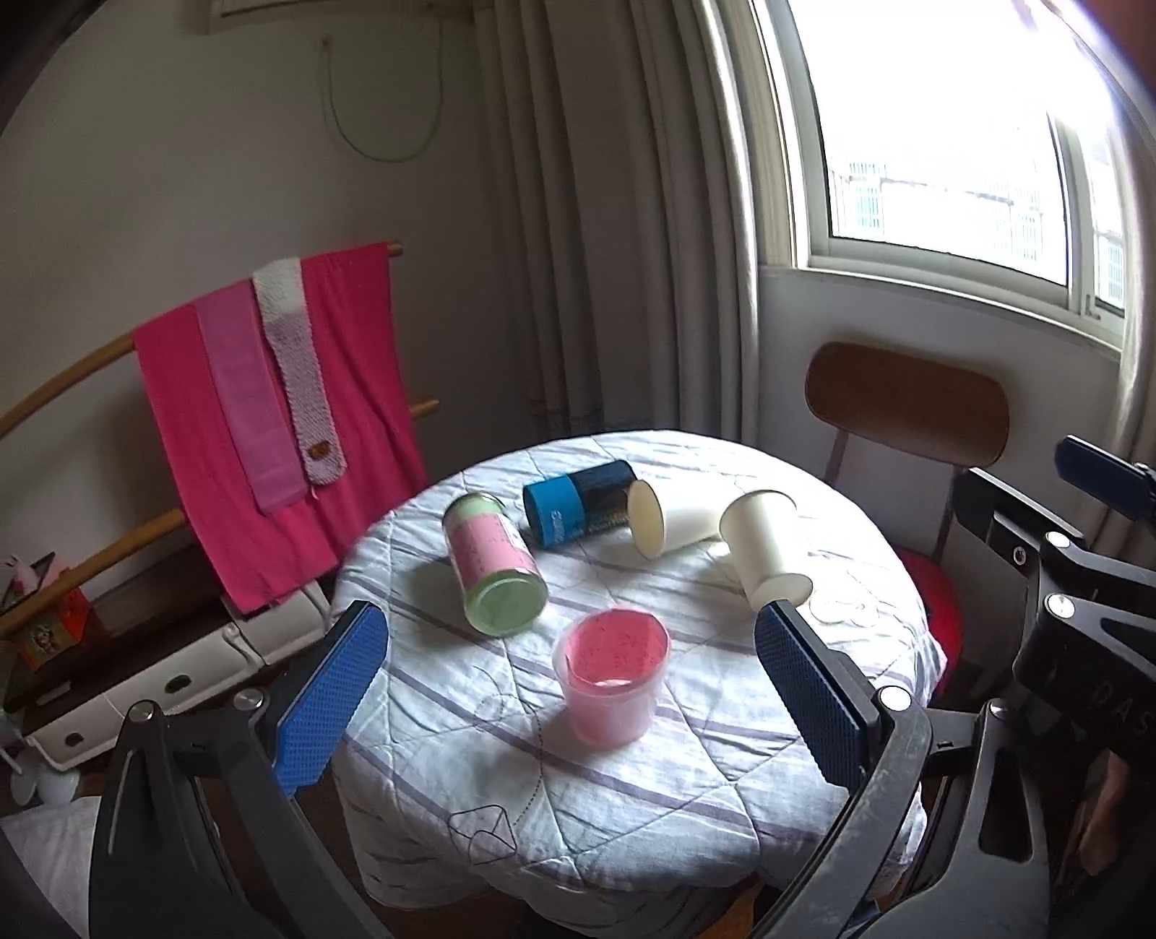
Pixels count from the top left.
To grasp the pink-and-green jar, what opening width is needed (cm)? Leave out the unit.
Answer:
6.0
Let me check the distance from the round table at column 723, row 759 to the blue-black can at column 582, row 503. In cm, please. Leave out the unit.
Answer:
25.9
